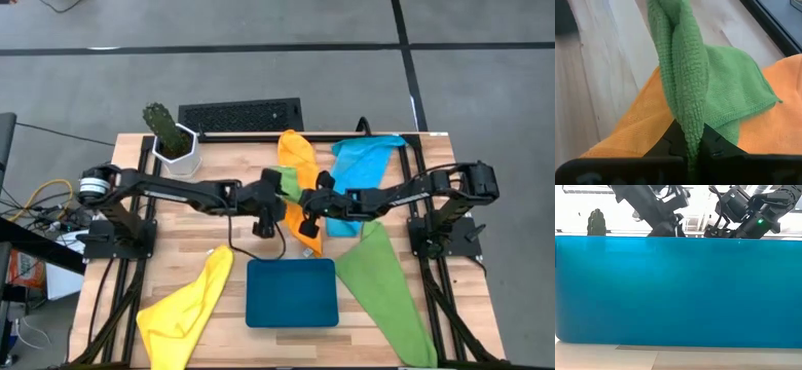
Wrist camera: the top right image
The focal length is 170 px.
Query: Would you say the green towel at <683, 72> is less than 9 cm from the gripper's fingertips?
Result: yep
